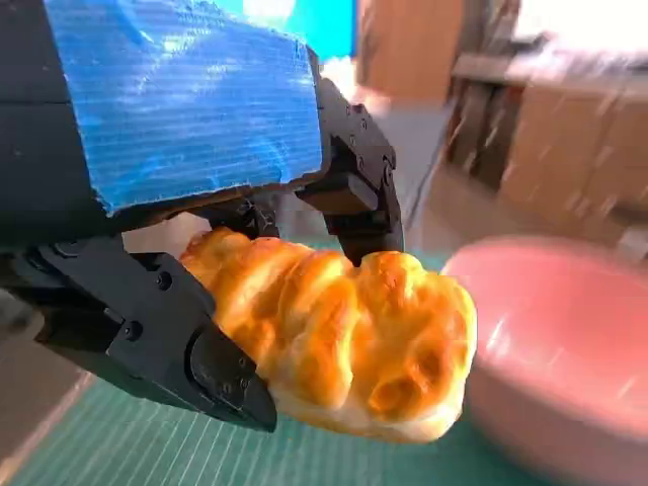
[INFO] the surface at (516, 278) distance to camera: 334 millimetres
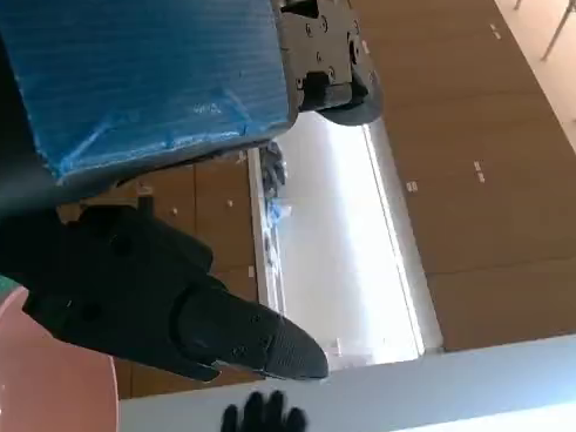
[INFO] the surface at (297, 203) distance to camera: 2194 millimetres
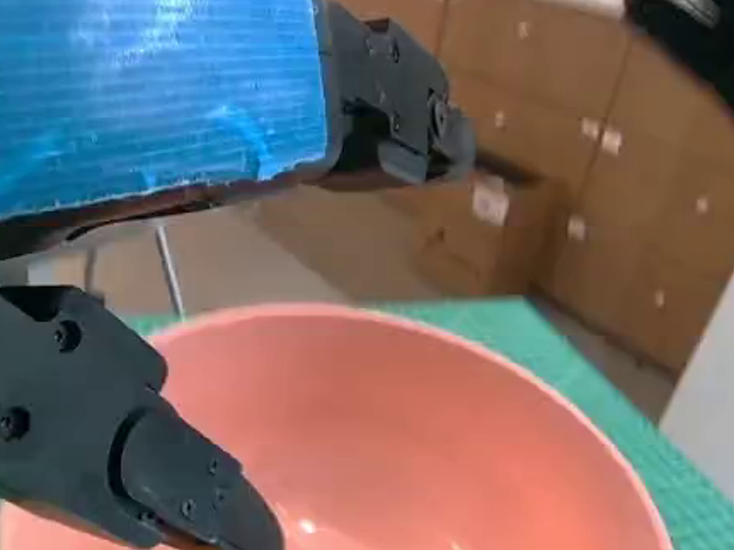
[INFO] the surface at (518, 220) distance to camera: 1829 millimetres
